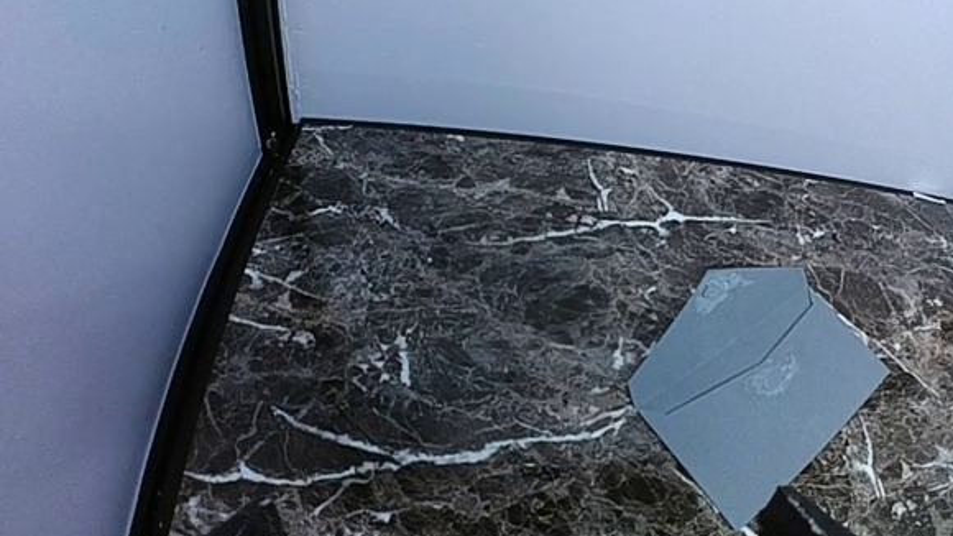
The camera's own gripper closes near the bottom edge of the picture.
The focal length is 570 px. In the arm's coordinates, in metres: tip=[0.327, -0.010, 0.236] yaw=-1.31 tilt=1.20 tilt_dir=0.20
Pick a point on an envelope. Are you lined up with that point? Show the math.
Envelope: at (758, 372)
Going straight down, the gripper lands: below the picture
Offset right in the picture ≈ 0.212 m
Offset up in the picture ≈ 0.173 m
Picture right, in the arm's axes = (cos(yaw), sin(yaw)) = (cos(-1.31), sin(-1.31)) = (0.258, -0.966)
Picture up, in the arm's axes = (-sin(yaw), cos(yaw)) = (0.966, 0.258)
Move = offset right × picture right + offset up × picture up = 0.212 × (0.258, -0.966) + 0.173 × (0.966, 0.258) = (0.222, -0.160) m
Target = tip + move = (0.327, -0.010) + (0.222, -0.160) = (0.549, -0.170) m
Length of the move = √(0.222² + (-0.160)²) = 0.274 m
Lined up (within 0.02 m)? 0.274 ≥ 0.02, so no
